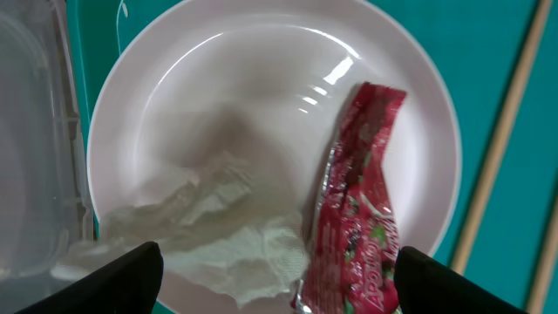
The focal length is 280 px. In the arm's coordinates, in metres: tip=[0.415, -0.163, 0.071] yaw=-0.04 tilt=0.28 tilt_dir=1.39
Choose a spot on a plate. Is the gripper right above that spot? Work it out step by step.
Plate: at (233, 78)
Going straight down, the gripper lands at: (273, 201)
Error right in the image: about -0.022 m
Error up in the image: about 0.065 m
Image right, in the arm's axes = (cos(yaw), sin(yaw)) = (cos(-0.04), sin(-0.04)) = (0.999, -0.040)
Image up, in the arm's axes = (-sin(yaw), cos(yaw)) = (0.040, 0.999)
Move = error right * image right + error up * image up = -0.022 * (0.999, -0.040) + 0.065 * (0.040, 0.999) = (-0.019, 0.066) m
Goal = tip + move = (0.415, -0.163) + (-0.019, 0.066) = (0.396, -0.097) m
Length of the move = sqrt((-0.019)^2 + 0.066^2) = 0.069 m
Lined up (within 0.02 m)? 0.069 >= 0.02, so no
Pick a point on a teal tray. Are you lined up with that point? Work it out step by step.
Teal tray: at (467, 31)
Going straight down, the gripper lands at: (273, 201)
Error right in the image: about 0.106 m
Error up in the image: about 0.092 m
Image right, in the arm's axes = (cos(yaw), sin(yaw)) = (cos(-0.04), sin(-0.04)) = (0.999, -0.040)
Image up, in the arm's axes = (-sin(yaw), cos(yaw)) = (0.040, 0.999)
Move = error right * image right + error up * image up = 0.106 * (0.999, -0.040) + 0.092 * (0.040, 0.999) = (0.110, 0.088) m
Goal = tip + move = (0.415, -0.163) + (0.110, 0.088) = (0.525, -0.075) m
Length of the move = sqrt(0.110^2 + 0.088^2) = 0.141 m
Lined up (within 0.02 m)? 0.141 >= 0.02, so no
